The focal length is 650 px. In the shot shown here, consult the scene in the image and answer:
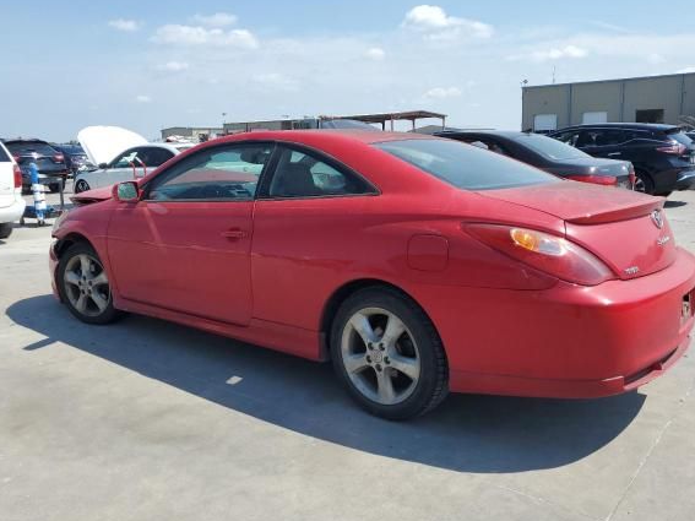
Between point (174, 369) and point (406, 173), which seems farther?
point (174, 369)

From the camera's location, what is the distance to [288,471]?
2.84 metres

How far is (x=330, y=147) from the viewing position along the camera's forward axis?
3.56m

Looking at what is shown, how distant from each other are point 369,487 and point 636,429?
1389 mm

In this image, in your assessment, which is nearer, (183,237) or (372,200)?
(372,200)

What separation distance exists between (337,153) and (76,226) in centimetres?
242

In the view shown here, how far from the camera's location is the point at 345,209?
3315 mm

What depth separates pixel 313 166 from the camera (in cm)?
360

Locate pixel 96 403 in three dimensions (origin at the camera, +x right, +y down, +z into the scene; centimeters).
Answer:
(-138, 79, 360)

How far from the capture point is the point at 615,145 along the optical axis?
12.6 metres

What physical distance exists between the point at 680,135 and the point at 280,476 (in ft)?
40.7

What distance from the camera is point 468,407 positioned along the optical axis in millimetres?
3451

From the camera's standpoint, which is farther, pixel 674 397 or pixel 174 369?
pixel 174 369

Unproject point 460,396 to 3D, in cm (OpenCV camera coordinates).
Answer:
(63, 75, 358)

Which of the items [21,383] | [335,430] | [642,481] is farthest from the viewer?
[21,383]

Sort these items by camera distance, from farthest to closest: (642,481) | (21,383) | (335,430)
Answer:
(21,383), (335,430), (642,481)

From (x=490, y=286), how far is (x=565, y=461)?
2.83 ft

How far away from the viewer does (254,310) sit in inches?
147

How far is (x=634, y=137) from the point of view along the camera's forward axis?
1254cm

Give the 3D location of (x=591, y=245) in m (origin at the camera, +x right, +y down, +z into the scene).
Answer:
(1.05, -0.06, 2.76)

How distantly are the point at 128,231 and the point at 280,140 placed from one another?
1.40 metres

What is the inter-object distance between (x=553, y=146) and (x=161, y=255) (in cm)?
613

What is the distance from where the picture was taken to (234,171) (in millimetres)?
4076
